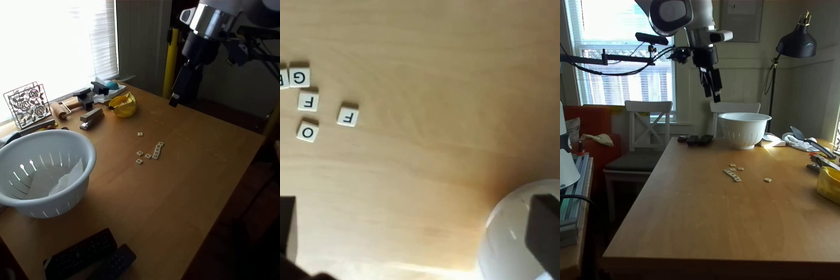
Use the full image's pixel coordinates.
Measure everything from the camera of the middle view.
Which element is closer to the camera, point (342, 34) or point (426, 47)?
point (342, 34)

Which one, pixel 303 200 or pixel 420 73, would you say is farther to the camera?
pixel 303 200

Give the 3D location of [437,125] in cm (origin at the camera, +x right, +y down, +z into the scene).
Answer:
(1.7, -1.5, 46.4)

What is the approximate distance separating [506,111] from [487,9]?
0.376 ft

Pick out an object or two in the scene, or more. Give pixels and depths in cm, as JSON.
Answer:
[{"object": "tabletop", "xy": [454, 47], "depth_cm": 42.3}]

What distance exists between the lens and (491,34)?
1.399 feet

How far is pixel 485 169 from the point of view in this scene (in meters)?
0.517

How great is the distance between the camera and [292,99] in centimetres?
39.9

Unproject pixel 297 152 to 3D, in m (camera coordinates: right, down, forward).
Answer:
(-0.125, 0.012, 0.431)

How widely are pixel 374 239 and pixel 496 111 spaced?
207 mm

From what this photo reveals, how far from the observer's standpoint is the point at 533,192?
0.505m

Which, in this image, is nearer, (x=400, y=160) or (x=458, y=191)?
(x=400, y=160)

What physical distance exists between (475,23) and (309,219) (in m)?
0.272

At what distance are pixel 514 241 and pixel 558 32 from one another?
0.679ft

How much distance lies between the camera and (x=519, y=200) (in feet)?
1.689

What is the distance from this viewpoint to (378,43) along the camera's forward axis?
39.7cm

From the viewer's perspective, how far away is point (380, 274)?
0.564m

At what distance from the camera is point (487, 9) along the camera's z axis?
0.412 metres
